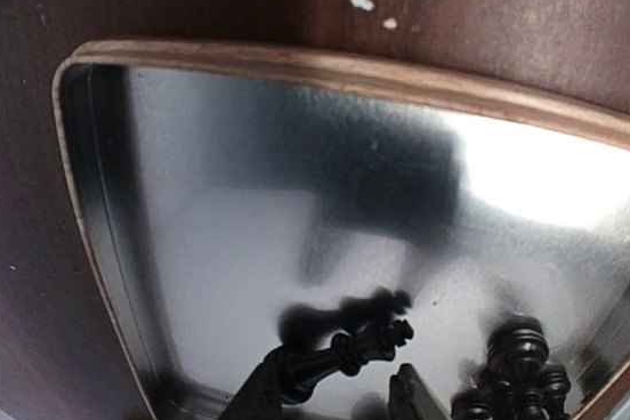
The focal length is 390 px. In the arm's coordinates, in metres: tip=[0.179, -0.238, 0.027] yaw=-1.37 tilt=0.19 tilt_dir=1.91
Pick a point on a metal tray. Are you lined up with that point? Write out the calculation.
Metal tray: pixel (256, 213)
Spot straight below the gripper: (340, 358)
Offset right in the picture ≈ -0.024 m
Offset up in the picture ≈ 0.039 m
Picture right, in the arm's axes = (cos(yaw), sin(yaw)) = (cos(-1.37), sin(-1.37)) = (0.199, -0.980)
Picture up, in the arm's axes = (-sin(yaw), cos(yaw)) = (0.980, 0.199)
Move = offset right · picture right + offset up · picture up = -0.024 · (0.199, -0.980) + 0.039 · (0.980, 0.199) = (0.033, 0.031) m
New position = tip + move = (0.179, -0.238) + (0.033, 0.031) = (0.212, -0.207) m
Distance to move = √(0.033² + 0.031²) = 0.045 m
Lined up (within 0.02 m)? 0.045 ≥ 0.02, so no
